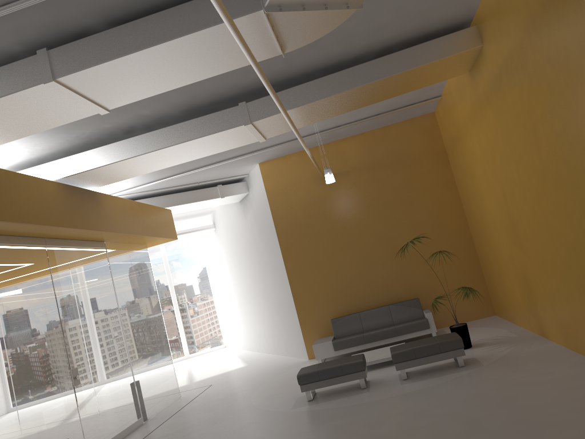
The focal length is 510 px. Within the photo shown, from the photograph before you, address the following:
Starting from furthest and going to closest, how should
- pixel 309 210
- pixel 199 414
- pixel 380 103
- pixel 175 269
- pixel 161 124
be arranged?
pixel 175 269 → pixel 309 210 → pixel 380 103 → pixel 199 414 → pixel 161 124

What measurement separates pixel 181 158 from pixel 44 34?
3395mm

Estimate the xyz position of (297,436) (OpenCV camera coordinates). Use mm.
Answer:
(63, 2519, 5885)

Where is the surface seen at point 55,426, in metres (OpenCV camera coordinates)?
(-3.13, 2.73, 6.68)

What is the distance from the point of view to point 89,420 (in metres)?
7.41

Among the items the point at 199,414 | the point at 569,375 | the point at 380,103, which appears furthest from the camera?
the point at 380,103

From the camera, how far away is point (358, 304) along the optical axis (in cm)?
1094

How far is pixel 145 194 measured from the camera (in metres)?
11.7

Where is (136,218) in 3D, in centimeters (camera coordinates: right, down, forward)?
(-296, -3, 960)

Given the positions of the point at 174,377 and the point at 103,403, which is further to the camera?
the point at 174,377

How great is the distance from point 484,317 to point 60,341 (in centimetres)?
800

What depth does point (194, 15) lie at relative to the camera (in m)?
4.53

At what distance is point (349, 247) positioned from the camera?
36.3ft

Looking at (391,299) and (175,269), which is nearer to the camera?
(391,299)

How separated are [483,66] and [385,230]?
186 inches

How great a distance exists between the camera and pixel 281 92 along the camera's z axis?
7025 mm

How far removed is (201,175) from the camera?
36.9 feet

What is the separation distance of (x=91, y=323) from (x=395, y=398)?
4875 mm

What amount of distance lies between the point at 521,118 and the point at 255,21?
3419 millimetres

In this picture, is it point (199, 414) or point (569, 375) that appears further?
point (199, 414)

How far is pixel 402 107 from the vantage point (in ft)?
32.9

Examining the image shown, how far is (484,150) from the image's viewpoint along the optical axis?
7.97 m

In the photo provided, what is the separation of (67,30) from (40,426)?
4.84 meters
